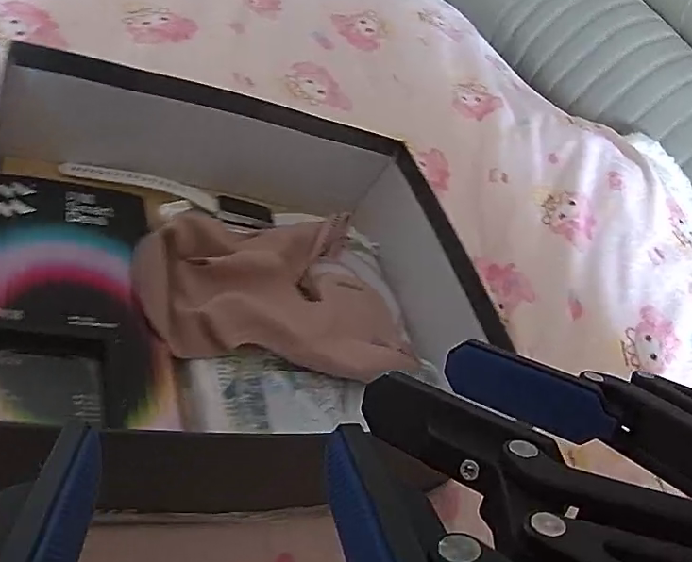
- the point at <228, 288> distance to camera: 32 cm
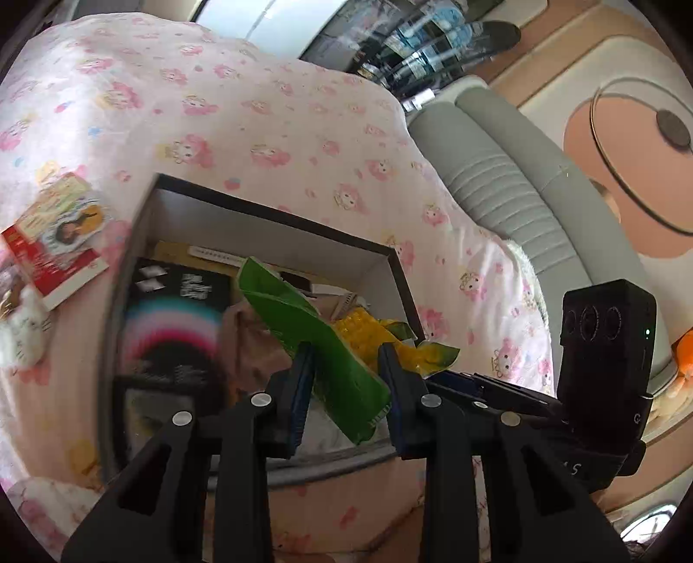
- the point at <430, 75> distance to camera: 151 cm
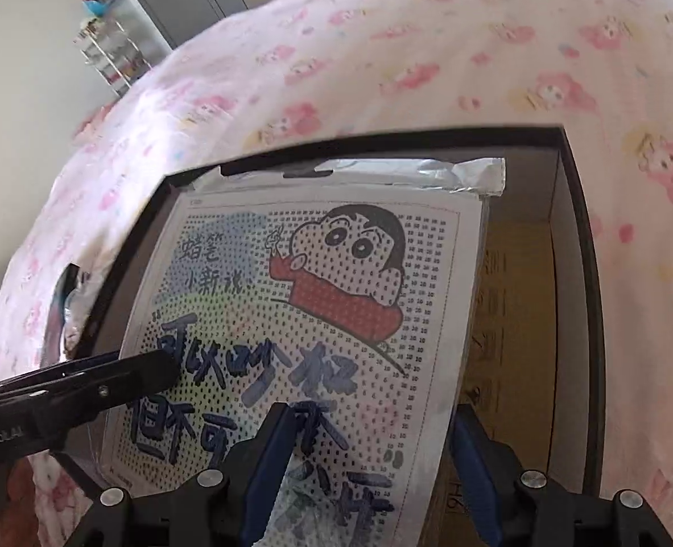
- the point at <337, 310> distance to camera: 13 cm
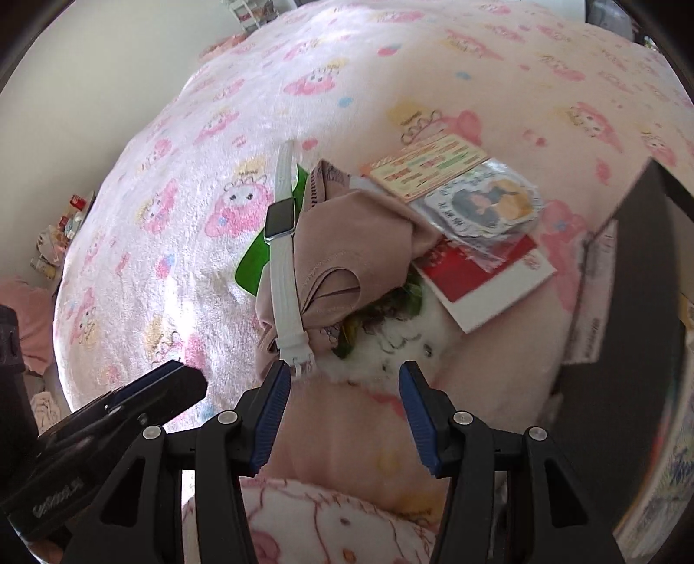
- the point at <277, 363> distance to camera: 11 cm
